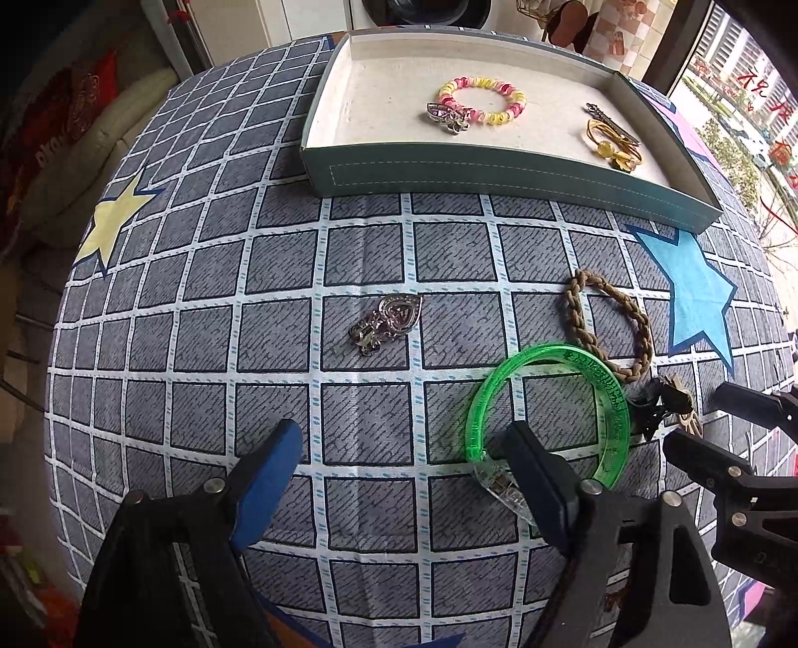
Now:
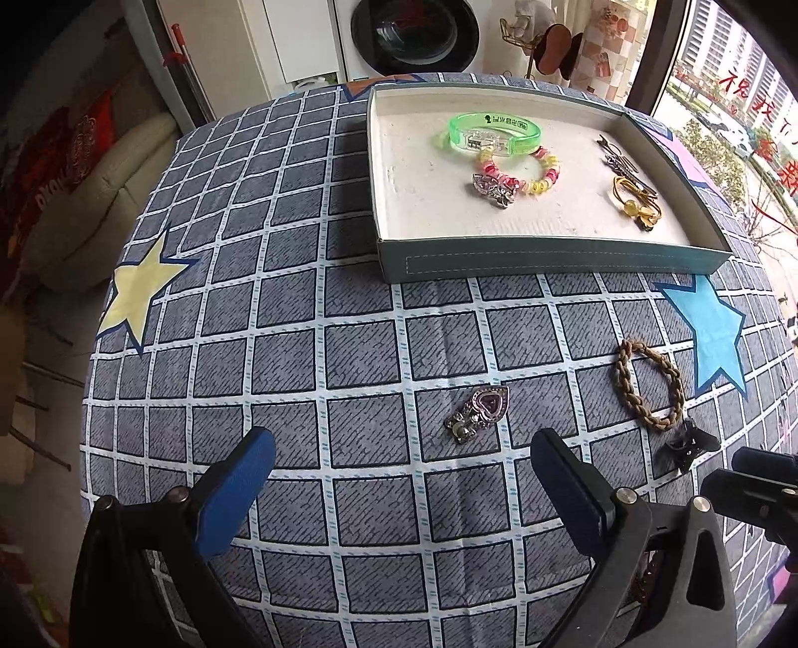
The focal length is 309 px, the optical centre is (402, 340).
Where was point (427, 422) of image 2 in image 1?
[331, 329]
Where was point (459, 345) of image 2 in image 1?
[377, 254]
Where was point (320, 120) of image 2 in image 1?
[298, 65]
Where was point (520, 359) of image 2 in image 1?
[444, 273]
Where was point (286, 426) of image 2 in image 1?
[205, 330]
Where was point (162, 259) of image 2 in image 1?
[136, 192]
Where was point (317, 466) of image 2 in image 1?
[224, 370]
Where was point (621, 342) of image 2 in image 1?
[574, 272]
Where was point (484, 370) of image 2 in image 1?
[400, 280]
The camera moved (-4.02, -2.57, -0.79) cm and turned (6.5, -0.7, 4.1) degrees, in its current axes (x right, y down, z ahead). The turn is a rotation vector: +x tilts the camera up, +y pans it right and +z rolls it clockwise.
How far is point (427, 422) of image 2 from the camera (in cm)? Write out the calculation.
Same point in image 1: (331, 329)
Lens distortion: small
With the camera's turn undone = (331, 329) rotated by (-6.5, 0.7, -4.1) degrees = (335, 369)
Disparity in x = 335 - 427 = -92 px
Pixels from centre = 335 - 402 = -67 px
Depth = (focal length * move right - pixels from centre * move ahead) / disparity = (309 * (-4.02) - (-67) * (-0.79)) / (-92) = (-1242.18 - 52.93) / (-92) = -1295.11 / (-92) = 14.1 cm
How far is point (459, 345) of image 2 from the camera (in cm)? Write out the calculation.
Same point in image 1: (377, 254)
Lens distortion: small
With the camera's turn undone = (377, 254) rotated by (-6.5, 0.7, -4.1) degrees = (377, 293)
Disparity in x = 377 - 459 = -82 px
Pixels from centre = 377 - 402 = -25 px
Depth = (focal length * move right - pixels from centre * move ahead) / disparity = (309 * (-4.02) - (-25) * (-0.79)) / (-82) = (-1242.18 - 19.75) / (-82) = -1261.93 / (-82) = 15.4 cm
